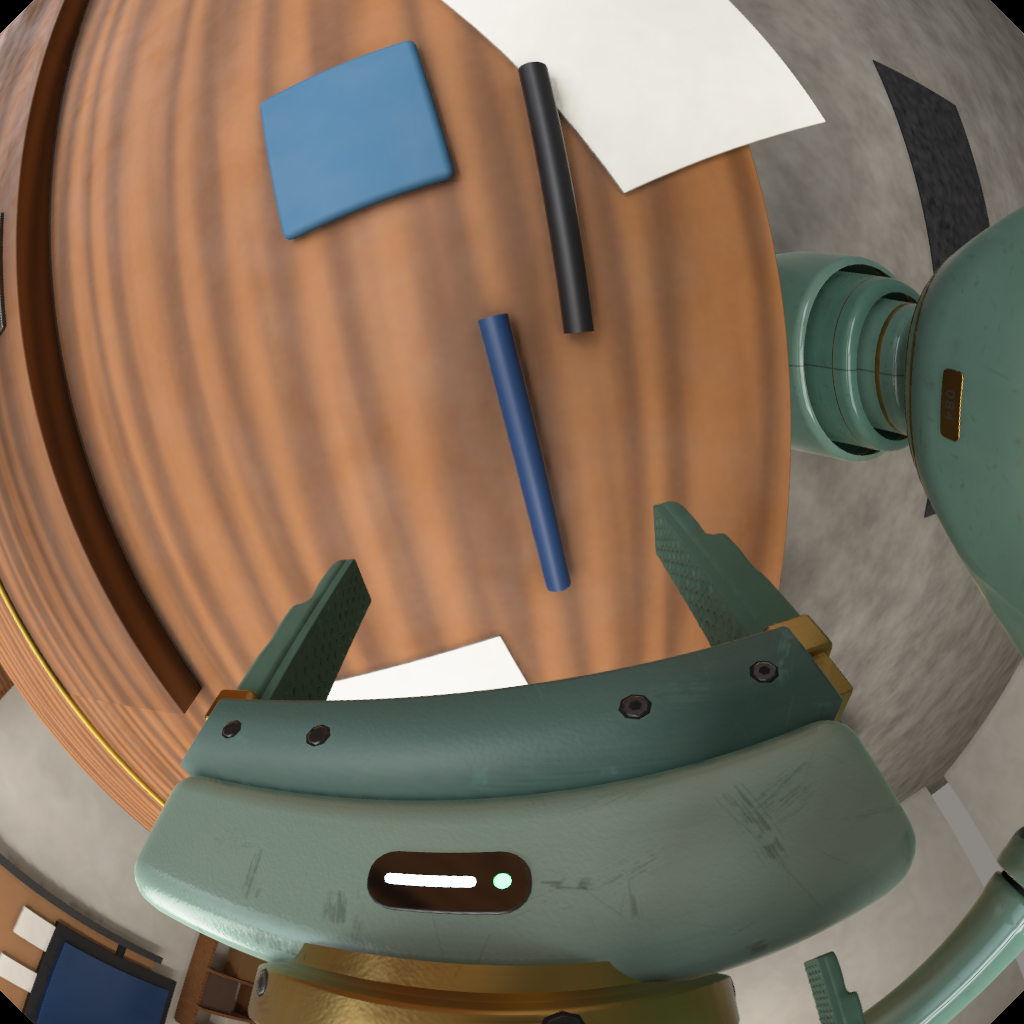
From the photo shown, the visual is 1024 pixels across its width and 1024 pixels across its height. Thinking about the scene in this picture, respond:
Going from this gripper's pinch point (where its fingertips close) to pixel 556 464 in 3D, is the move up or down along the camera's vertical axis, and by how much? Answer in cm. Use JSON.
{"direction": "up", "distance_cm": 4.3}

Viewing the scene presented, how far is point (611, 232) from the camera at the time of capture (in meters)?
0.185

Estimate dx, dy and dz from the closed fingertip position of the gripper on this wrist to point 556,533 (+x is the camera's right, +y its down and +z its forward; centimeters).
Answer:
(2.8, -0.4, 8.6)

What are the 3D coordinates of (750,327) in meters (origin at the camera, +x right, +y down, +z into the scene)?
(0.139, -0.107, 0.202)

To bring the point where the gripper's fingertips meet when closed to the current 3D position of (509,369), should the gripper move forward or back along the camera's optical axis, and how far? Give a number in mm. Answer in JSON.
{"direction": "forward", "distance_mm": 49}

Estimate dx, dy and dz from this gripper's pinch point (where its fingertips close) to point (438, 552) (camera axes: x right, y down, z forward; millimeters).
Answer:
(-42, 9, 106)

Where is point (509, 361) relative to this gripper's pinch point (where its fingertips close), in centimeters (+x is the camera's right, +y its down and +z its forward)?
(0.2, -9.0, 4.7)

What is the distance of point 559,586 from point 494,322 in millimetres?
153

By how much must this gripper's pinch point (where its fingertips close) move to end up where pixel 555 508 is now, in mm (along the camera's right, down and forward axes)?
(28, -18, 94)

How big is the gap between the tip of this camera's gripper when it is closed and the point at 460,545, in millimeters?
108

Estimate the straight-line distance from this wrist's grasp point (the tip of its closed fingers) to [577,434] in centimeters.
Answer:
10.5

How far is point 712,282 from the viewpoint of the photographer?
194 mm

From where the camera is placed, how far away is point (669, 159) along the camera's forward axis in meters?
0.163

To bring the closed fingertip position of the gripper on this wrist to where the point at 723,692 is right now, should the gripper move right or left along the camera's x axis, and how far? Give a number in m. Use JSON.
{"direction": "right", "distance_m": 0.033}

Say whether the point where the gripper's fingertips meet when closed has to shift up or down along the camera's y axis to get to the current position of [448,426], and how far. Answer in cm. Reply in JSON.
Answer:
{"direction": "up", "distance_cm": 6.3}

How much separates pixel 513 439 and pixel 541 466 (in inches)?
0.83

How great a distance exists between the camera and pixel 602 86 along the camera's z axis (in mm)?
145

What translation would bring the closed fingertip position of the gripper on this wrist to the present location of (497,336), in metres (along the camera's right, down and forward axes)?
(-0.004, -0.102, 0.042)

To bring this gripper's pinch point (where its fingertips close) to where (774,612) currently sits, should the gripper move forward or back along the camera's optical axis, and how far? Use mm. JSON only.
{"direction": "back", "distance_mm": 73}
